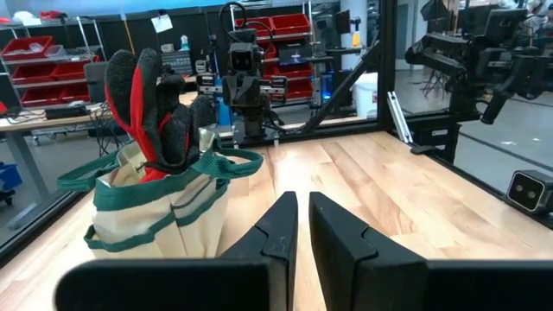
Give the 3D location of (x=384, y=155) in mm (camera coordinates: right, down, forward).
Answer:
(233, -5, 613)

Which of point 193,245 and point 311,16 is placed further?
point 311,16

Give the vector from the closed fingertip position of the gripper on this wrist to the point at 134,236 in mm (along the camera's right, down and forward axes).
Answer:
(-132, 47, 126)

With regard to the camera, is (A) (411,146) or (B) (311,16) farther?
(B) (311,16)

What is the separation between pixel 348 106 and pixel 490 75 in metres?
3.482

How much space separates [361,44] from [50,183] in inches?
150.43

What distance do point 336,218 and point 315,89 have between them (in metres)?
4.346

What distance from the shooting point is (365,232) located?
7.1cm

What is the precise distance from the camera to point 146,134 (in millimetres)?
254

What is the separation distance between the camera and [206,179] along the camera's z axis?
0.939 ft

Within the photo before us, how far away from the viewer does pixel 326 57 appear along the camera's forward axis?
3.677 meters

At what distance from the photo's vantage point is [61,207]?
501 mm

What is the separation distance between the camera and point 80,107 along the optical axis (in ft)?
6.538

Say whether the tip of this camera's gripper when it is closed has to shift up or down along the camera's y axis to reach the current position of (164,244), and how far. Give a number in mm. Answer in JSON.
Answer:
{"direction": "down", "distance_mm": 60}

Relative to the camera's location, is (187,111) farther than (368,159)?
No

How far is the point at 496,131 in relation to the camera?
2950 mm

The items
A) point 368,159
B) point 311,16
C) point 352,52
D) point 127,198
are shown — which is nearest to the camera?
point 127,198

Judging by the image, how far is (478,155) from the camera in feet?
8.169

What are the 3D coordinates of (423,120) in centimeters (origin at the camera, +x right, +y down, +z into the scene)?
(40.1, -10.4, 76.9)

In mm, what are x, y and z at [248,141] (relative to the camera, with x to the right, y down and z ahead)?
(-80, -45, 741)

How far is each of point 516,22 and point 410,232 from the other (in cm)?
58.9

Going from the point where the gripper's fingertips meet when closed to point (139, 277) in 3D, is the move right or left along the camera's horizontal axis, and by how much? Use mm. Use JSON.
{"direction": "left", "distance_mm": 28}

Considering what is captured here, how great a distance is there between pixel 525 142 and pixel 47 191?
14.610ft

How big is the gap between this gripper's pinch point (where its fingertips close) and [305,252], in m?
0.258

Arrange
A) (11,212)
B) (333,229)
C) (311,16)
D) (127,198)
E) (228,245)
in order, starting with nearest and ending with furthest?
1. (333,229)
2. (127,198)
3. (228,245)
4. (11,212)
5. (311,16)

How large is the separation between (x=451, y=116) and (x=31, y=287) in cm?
94.4

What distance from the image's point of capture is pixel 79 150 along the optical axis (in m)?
3.614
